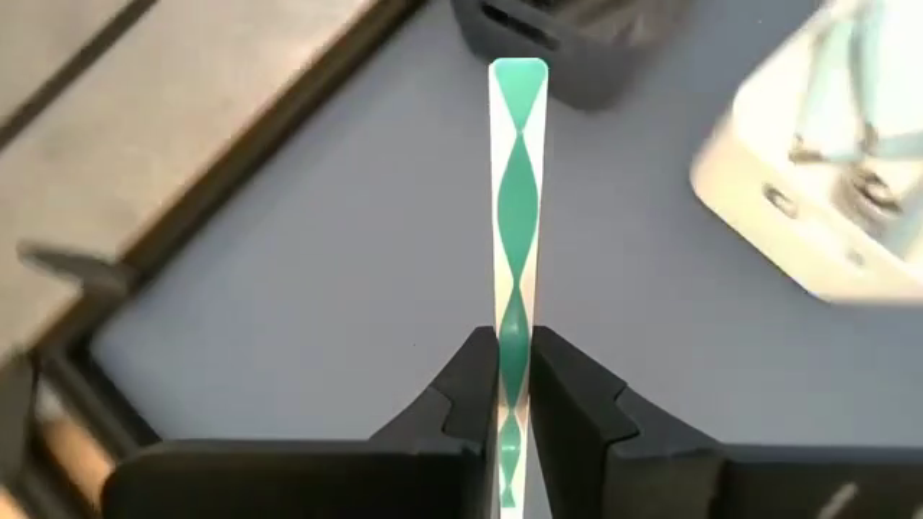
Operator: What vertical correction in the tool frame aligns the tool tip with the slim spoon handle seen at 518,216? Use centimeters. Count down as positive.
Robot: -3.5
